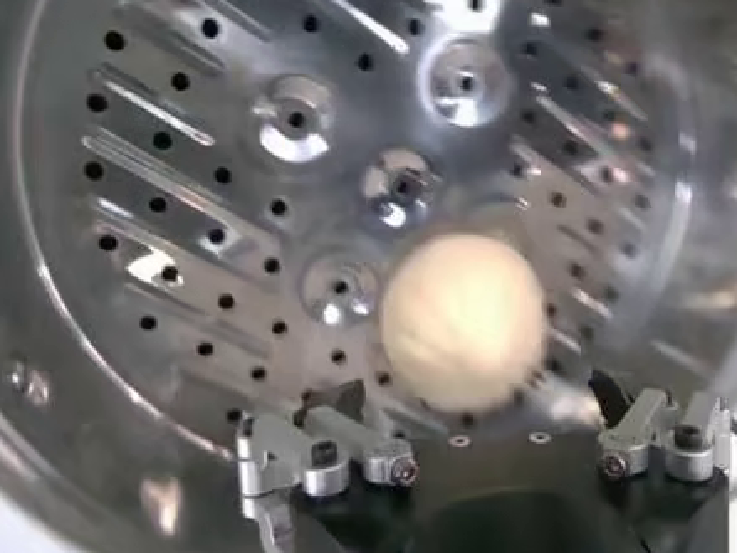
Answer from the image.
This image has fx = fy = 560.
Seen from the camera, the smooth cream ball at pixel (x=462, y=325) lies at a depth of 20.9 centimetres.
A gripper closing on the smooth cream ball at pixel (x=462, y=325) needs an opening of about 6.9 centimetres.
